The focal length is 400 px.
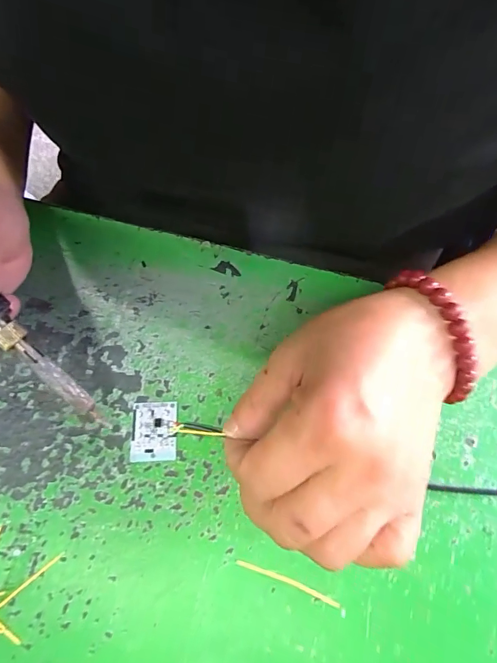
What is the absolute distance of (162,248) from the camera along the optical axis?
266 millimetres

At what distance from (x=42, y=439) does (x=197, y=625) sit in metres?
0.124

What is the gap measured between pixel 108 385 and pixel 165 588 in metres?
0.109

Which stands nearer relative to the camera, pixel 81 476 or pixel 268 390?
pixel 268 390

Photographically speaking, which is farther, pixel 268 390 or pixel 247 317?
pixel 247 317

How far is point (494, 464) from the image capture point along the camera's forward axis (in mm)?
225

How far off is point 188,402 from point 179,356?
2.8cm

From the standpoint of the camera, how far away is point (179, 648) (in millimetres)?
190

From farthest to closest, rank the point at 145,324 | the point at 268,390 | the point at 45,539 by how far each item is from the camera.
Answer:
the point at 145,324 → the point at 45,539 → the point at 268,390

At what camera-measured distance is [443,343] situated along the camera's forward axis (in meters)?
0.173

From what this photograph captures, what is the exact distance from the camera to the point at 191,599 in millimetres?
196

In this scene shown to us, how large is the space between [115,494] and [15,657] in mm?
80

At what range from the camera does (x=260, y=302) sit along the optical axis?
25.4 cm

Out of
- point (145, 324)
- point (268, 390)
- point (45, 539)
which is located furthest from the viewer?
point (145, 324)

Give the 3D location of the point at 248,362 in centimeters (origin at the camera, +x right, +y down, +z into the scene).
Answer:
(0.0, 1.8, 24.0)

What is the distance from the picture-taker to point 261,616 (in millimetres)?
196

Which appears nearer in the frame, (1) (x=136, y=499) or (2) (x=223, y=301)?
(1) (x=136, y=499)

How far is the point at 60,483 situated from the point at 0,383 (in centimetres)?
7.0

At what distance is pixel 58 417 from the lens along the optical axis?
0.736 feet

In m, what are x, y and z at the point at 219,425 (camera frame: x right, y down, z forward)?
(-0.017, 0.053, 0.226)

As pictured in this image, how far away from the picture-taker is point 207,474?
0.216 metres

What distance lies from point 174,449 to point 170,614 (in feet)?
0.252

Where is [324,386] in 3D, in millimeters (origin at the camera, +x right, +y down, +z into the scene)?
(28, 21, 150)
